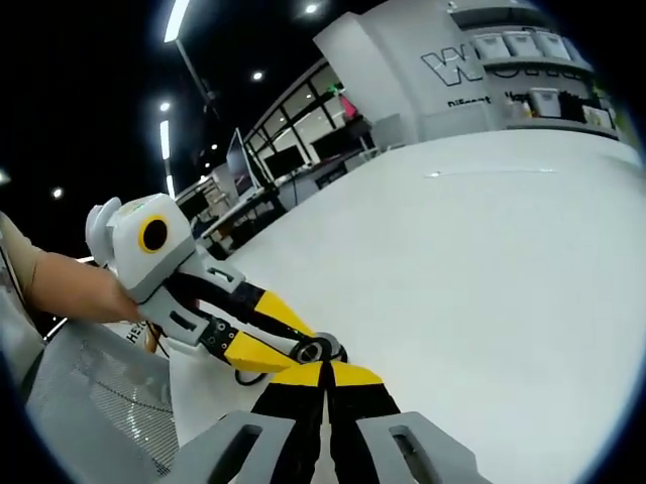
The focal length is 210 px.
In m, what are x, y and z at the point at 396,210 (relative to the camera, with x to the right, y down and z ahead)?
(0.111, -0.071, 0.317)

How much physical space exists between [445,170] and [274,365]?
457 mm

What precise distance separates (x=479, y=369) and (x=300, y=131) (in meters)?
3.788

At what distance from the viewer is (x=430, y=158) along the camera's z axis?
1.674 ft

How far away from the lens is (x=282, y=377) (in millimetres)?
80

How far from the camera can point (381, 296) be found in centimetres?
17.8

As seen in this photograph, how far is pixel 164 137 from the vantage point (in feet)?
6.065

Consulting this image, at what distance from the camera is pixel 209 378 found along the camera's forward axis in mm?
175

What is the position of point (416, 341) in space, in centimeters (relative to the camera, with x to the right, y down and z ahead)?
(6.1, 5.8, 12.6)

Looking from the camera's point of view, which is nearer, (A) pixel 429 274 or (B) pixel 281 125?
(A) pixel 429 274

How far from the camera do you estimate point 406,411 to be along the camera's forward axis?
0.088 metres

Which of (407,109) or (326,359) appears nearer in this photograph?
(326,359)

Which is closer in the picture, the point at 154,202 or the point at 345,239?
the point at 154,202

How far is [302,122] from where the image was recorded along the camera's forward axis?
3016 mm

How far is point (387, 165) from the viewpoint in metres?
0.653

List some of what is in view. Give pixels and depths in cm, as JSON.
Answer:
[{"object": "small metal wheel", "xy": [311, 349], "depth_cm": 13.6}]

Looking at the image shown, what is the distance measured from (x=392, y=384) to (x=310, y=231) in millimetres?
335

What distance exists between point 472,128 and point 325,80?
2.551m
